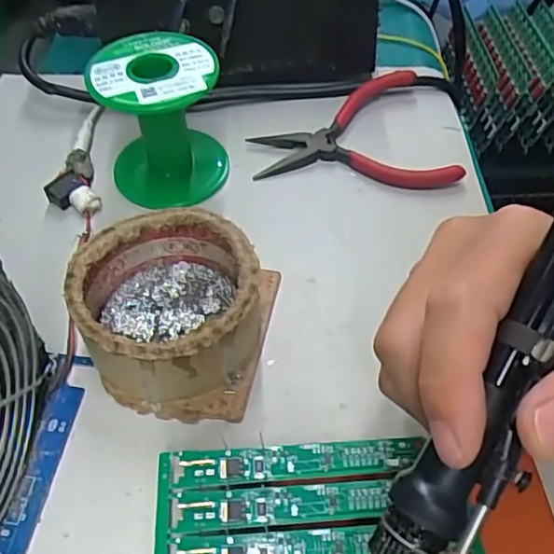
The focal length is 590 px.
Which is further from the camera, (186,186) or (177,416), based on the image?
(186,186)

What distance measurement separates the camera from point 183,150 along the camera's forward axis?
1.180 ft

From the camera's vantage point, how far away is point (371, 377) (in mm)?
277

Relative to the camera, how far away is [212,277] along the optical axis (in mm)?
311

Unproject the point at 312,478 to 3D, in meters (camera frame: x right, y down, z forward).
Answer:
(0.014, 0.081, 0.237)

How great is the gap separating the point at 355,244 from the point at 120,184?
145 mm

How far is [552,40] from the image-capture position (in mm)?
729

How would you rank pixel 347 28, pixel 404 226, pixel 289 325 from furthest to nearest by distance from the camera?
pixel 347 28, pixel 404 226, pixel 289 325

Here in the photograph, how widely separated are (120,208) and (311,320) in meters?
0.135

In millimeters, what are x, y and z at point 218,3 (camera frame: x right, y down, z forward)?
(-36, -169, 366)

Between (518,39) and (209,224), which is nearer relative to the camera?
(209,224)

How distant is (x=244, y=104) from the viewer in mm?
405

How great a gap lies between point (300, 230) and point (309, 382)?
0.320 feet

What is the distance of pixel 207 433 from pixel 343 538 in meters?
0.075

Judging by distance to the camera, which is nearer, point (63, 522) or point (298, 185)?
point (63, 522)

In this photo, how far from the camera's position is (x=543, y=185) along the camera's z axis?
28.58 inches

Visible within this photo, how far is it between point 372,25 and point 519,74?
15.07 inches

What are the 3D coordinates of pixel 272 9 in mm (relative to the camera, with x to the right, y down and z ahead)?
(-3, -169, 374)

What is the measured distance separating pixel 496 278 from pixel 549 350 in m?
0.025

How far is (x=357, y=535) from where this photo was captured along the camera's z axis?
0.223m

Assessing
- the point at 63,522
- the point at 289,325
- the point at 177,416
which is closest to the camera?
the point at 63,522

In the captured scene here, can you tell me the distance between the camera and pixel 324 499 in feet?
0.761

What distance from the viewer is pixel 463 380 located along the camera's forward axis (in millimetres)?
164
